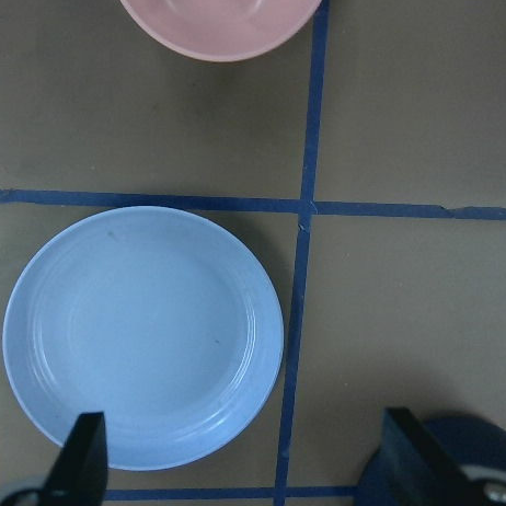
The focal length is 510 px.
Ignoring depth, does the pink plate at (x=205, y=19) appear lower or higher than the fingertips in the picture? Higher
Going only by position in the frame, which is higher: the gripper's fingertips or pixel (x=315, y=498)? The gripper's fingertips
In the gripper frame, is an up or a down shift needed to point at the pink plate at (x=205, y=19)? Up
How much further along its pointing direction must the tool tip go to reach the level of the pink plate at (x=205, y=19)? About 0.20 meters
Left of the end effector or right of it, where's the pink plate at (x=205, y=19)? Left
